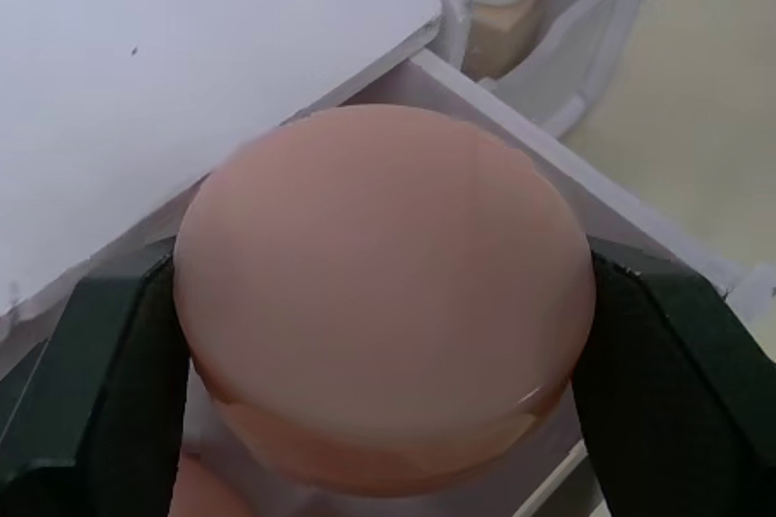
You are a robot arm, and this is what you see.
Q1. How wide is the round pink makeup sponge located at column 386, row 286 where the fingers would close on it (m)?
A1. Around 0.054 meters.

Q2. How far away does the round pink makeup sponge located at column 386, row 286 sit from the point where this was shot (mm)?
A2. Around 85 millimeters.

